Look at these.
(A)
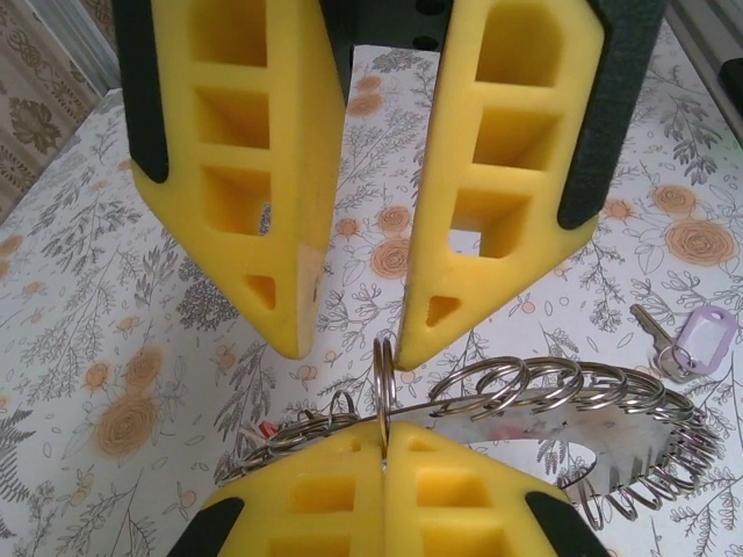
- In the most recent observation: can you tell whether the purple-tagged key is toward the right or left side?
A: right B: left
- A: right
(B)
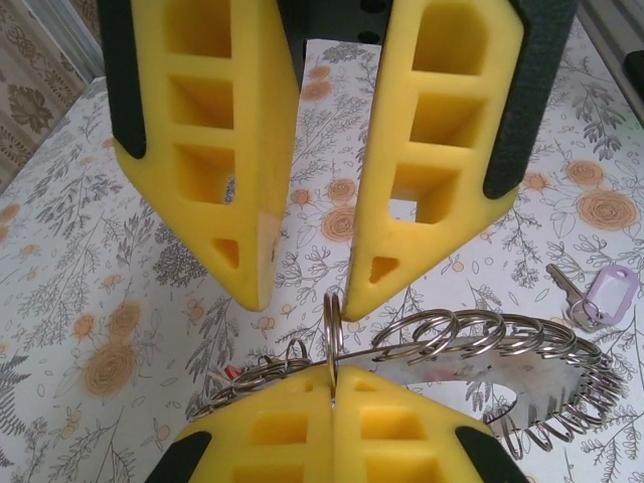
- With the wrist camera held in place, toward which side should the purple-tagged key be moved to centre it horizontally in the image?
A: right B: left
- B: left
